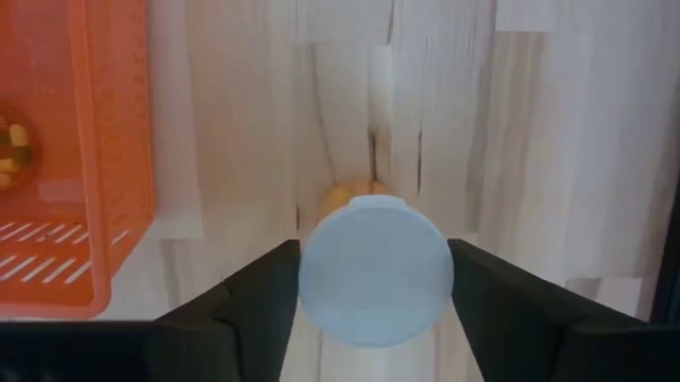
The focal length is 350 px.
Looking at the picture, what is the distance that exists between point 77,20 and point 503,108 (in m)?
0.157

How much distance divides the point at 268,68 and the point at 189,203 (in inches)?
2.78

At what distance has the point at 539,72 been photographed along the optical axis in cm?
15.2

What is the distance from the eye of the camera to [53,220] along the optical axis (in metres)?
0.153

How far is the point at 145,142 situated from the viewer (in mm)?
141

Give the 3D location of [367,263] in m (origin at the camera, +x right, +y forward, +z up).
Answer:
(0.008, 0.099, -0.020)

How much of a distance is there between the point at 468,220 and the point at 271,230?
94 mm

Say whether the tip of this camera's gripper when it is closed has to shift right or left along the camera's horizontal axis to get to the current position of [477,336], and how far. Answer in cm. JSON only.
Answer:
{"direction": "right", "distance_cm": 2.4}

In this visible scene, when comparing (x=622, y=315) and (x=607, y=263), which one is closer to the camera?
(x=622, y=315)

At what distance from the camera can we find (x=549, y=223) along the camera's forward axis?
0.167 m

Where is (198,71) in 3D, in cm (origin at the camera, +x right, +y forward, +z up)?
(-6.1, 14.7, 5.2)

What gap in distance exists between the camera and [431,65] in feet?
0.492

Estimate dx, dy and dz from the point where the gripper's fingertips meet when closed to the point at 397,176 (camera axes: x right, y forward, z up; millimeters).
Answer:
(16, 50, 26)

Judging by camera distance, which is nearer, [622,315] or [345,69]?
[622,315]

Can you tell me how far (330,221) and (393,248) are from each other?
0.064 feet

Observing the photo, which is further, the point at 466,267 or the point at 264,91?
the point at 264,91

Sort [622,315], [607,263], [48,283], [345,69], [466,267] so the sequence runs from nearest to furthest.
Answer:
[622,315] → [466,267] → [48,283] → [345,69] → [607,263]

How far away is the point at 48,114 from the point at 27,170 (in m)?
0.026

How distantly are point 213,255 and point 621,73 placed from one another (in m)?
0.204

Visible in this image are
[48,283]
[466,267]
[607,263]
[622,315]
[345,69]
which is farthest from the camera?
[607,263]

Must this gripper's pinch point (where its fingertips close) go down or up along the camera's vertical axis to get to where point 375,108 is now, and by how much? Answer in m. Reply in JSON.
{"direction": "up", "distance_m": 0.056}

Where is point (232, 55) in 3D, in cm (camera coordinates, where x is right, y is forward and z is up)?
(-4.6, 14.6, 5.8)

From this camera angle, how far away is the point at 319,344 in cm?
17.6

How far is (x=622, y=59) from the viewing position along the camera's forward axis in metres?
0.152

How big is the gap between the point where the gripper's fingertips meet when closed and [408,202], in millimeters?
59

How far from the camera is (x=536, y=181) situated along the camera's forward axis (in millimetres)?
162

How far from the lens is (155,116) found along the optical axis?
15.0cm
